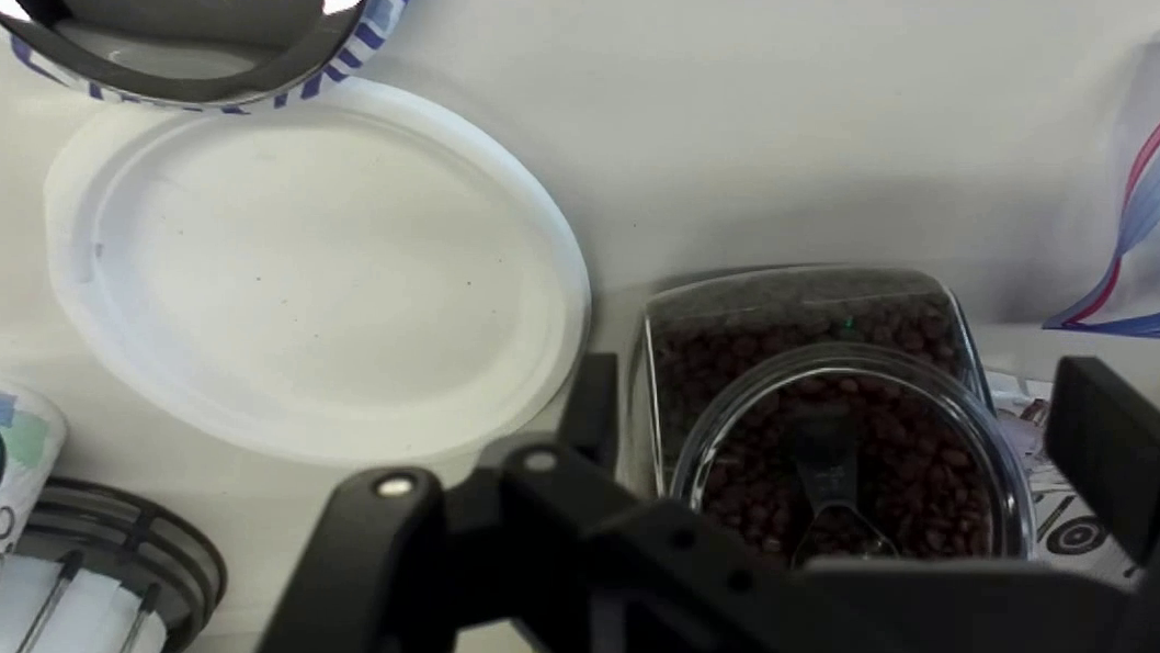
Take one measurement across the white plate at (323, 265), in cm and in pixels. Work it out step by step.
Real span ≈ 22.2 cm
Edges: (67, 316), (578, 245)
Span in pixels = √((578 - 67)² + (316 - 245)²) = 516 px
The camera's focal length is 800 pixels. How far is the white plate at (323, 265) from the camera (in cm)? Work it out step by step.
Depth = focal length · real span / span in pixels = 800 · 22.2 / 516 = 34.4 cm
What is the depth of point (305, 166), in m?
0.334
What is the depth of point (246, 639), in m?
0.559
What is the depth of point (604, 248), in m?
0.378
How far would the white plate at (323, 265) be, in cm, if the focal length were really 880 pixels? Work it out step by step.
Depth = focal length · real span / span in pixels = 880 · 22.2 / 516 = 37.9 cm
